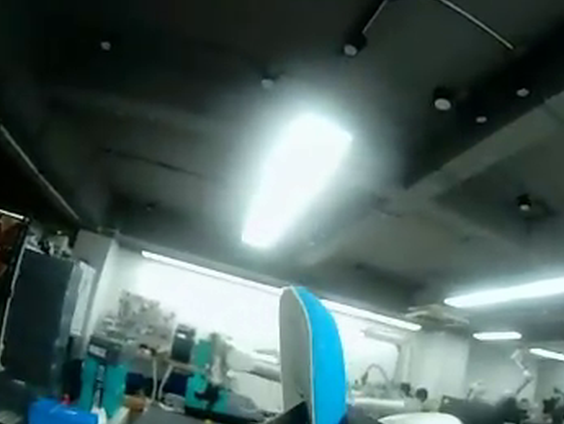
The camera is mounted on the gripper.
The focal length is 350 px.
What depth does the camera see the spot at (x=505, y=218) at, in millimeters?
It's about 3341 mm away.
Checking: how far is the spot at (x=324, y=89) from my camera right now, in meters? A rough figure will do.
It's roughly 2.64 m from the lens.
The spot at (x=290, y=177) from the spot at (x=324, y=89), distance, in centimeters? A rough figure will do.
I'd say 77 cm.
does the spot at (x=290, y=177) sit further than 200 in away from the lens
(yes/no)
No.
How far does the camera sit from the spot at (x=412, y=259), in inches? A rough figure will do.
The depth is 193 in.
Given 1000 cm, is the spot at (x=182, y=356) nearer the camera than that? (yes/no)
Yes.
